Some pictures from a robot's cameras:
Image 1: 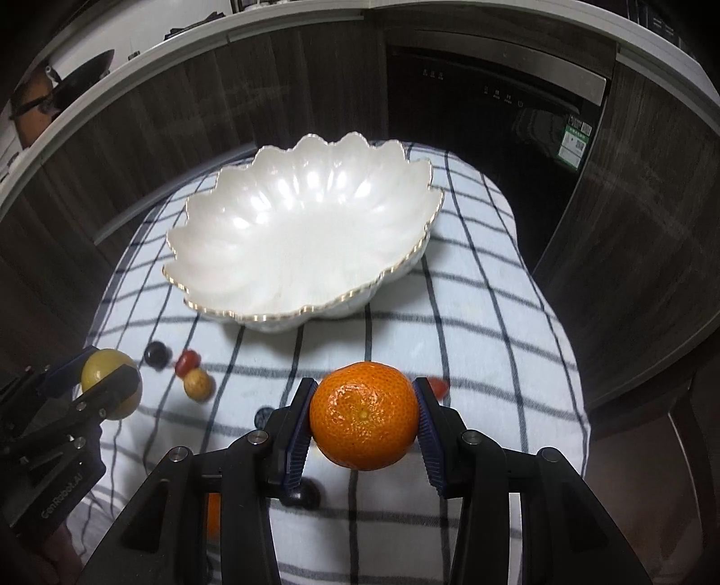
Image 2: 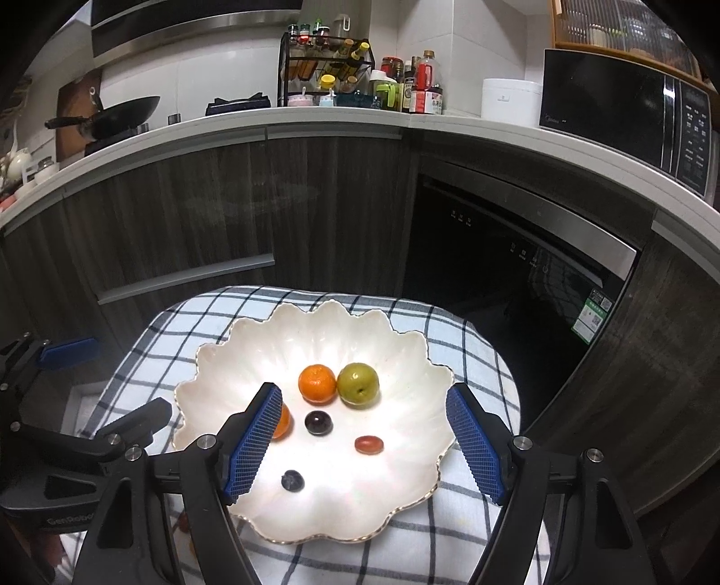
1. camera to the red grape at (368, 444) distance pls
25.2 centimeters.
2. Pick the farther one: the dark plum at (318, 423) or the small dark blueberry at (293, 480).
The dark plum.
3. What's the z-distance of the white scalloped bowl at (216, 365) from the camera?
28.7 centimeters.
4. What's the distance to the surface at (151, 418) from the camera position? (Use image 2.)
10.3 centimeters.
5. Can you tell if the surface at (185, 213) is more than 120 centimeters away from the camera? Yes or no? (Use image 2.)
No.
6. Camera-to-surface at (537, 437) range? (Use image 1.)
15.9 centimeters.
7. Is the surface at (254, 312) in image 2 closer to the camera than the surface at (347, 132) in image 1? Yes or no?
Yes.
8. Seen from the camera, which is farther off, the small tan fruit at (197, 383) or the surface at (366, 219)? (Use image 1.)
The surface at (366, 219).
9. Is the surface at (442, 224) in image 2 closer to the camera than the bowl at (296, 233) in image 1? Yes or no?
No.
